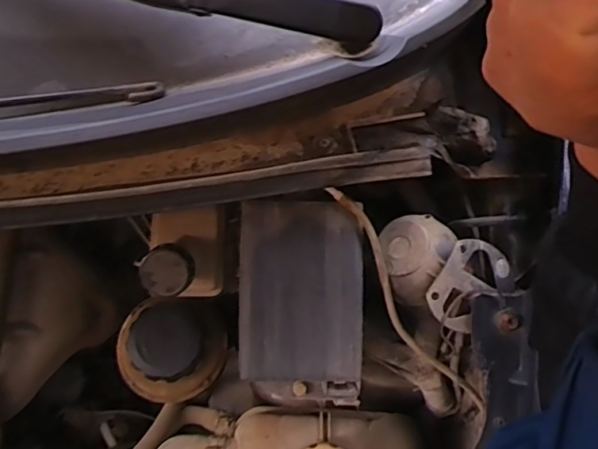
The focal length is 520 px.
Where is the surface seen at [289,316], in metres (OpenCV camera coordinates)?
(-0.008, 0.071, 0.403)

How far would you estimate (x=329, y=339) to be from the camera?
15.92 inches

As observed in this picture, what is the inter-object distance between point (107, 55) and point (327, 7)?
150mm

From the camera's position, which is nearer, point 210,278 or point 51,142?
point 51,142

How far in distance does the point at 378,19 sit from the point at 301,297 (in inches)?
8.17

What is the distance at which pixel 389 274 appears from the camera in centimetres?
40.8

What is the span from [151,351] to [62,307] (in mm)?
344

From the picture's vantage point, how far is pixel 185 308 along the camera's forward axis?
0.450 meters

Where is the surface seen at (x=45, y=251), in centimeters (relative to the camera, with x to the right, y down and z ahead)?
(-31.4, 3.4, 64.6)

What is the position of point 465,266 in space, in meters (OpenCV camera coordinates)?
(0.126, 0.032, 0.393)

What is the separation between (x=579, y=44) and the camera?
0.127m

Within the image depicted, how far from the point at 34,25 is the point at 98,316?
19.35 inches

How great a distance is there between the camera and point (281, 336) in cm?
39.9

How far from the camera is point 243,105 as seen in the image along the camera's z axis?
317 mm

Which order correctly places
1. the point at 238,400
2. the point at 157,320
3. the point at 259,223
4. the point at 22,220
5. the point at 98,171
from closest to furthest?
the point at 22,220
the point at 98,171
the point at 259,223
the point at 157,320
the point at 238,400

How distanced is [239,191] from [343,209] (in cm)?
10.9

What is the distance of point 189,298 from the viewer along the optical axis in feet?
1.467

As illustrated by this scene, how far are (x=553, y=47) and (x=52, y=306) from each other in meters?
0.682

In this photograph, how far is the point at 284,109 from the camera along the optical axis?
0.352 meters

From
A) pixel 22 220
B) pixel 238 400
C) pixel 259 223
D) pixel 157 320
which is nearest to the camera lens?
pixel 22 220

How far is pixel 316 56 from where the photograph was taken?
1.232ft

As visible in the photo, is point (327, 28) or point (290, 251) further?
point (290, 251)

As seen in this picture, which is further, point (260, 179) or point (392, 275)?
point (392, 275)
